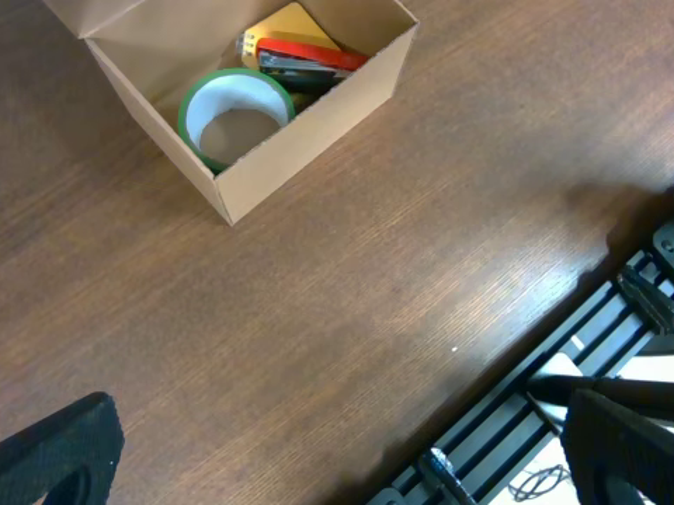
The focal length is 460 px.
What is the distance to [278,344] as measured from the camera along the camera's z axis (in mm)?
366

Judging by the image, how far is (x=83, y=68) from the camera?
40.3cm

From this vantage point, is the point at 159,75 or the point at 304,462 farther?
the point at 159,75

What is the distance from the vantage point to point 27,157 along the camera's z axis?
38.0 centimetres

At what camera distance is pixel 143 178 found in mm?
386

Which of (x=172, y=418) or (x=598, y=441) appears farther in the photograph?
(x=172, y=418)

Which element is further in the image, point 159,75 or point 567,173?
point 567,173

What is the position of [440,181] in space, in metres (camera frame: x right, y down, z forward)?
(0.094, -0.064, 0.412)

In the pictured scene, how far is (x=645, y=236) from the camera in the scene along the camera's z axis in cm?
41.9

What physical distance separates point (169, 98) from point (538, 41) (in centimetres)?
36.6

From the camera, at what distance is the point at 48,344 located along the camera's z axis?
34.9cm

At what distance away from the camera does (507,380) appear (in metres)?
0.36

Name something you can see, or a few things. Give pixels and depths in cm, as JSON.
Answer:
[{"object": "box", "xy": [305, 140], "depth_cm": 34.7}]

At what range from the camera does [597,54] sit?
1.514 feet

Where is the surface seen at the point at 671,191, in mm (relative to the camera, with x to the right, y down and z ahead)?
(327, -59, 433)

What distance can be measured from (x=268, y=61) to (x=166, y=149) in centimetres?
11.2

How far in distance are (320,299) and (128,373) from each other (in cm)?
15.8
